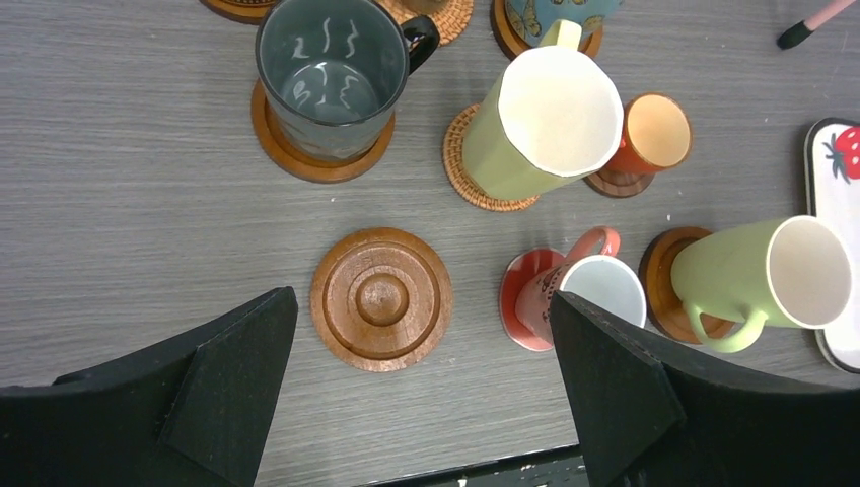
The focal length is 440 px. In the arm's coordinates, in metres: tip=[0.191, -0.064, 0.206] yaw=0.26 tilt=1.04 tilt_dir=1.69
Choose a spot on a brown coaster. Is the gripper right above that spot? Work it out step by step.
Brown coaster: at (380, 288)
Where the gripper would land: (365, 304)
Gap right in the image ≈ 0.012 m
Gap up in the image ≈ 0.012 m
Image right, in the arm's axes = (cos(yaw), sin(yaw)) = (cos(0.26), sin(0.26)) = (0.966, 0.257)
Image up, in the arm's axes = (-sin(yaw), cos(yaw)) = (-0.257, 0.966)
Move = gap right × image right + gap up × image up = 0.012 × (0.966, 0.257) + 0.012 × (-0.257, 0.966) = (0.009, 0.015) m
Goal = tip + move = (0.191, -0.064) + (0.009, 0.015) = (0.200, -0.049) m
Distance to move = √(0.009² + 0.015²) = 0.017 m
Lined up (within 0.02 m)? 0.017 < 0.02, so yes
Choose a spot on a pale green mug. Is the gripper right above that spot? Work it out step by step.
Pale green mug: at (763, 274)
Where the gripper would land: (365, 304)
Gap right in the image ≈ 0.264 m
Gap up in the image ≈ 0.020 m
Image right, in the arm's axes = (cos(yaw), sin(yaw)) = (cos(0.26), sin(0.26)) = (0.966, 0.257)
Image up, in the arm's axes = (-sin(yaw), cos(yaw)) = (-0.257, 0.966)
Move = gap right × image right + gap up × image up = 0.264 × (0.966, 0.257) + 0.020 × (-0.257, 0.966) = (0.250, 0.087) m
Goal = tip + move = (0.191, -0.064) + (0.250, 0.087) = (0.441, 0.023) m
Distance to move = √(0.250² + 0.087²) = 0.265 m
Lined up (within 0.02 m)? 0.265 ≥ 0.02, so no
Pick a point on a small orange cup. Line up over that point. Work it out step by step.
Small orange cup: at (655, 147)
Where the gripper would land: (365, 304)
Gap right in the image ≈ 0.222 m
Gap up in the image ≈ 0.124 m
Image right, in the arm's axes = (cos(yaw), sin(yaw)) = (cos(0.26), sin(0.26)) = (0.966, 0.257)
Image up, in the arm's axes = (-sin(yaw), cos(yaw)) = (-0.257, 0.966)
Move = gap right × image right + gap up × image up = 0.222 × (0.966, 0.257) + 0.124 × (-0.257, 0.966) = (0.183, 0.177) m
Goal = tip + move = (0.191, -0.064) + (0.183, 0.177) = (0.374, 0.113) m
Distance to move = √(0.183² + 0.177²) = 0.255 m
Lined up before the move (within 0.02 m)? 0.255 ≥ 0.02, so no
